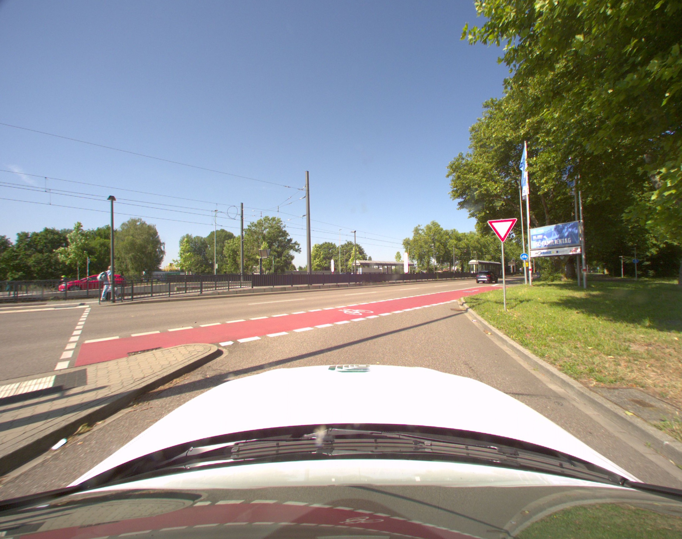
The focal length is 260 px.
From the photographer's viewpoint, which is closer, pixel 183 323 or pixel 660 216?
pixel 660 216

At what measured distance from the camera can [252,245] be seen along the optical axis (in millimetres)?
60808

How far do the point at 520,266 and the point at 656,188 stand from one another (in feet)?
129

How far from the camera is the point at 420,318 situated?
26.6 feet

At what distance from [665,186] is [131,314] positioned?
44.1ft

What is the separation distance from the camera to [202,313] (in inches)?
363

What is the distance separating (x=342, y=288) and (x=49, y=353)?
55.6ft

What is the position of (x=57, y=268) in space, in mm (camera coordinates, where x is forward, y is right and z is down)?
(45745, -51711, 73)

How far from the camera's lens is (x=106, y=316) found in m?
8.42

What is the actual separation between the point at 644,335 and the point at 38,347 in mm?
11689

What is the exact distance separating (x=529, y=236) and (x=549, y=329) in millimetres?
16807

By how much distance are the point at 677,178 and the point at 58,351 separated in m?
10.5

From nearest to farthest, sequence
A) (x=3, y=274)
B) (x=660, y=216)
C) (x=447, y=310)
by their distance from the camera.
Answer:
(x=660, y=216), (x=447, y=310), (x=3, y=274)

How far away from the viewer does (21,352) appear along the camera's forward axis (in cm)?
470

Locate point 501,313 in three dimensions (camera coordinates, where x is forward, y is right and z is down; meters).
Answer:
(7.71, 4.72, 1.36)

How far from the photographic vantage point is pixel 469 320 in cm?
778

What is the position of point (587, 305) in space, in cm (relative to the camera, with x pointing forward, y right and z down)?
(836, 792, 122)

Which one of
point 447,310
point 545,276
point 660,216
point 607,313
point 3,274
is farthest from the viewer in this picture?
point 3,274

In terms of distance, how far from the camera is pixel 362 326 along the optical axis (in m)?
7.05

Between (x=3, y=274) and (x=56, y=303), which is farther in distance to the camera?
(x=3, y=274)

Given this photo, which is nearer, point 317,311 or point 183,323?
point 183,323

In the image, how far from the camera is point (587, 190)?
1135 cm

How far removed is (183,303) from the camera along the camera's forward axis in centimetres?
1217
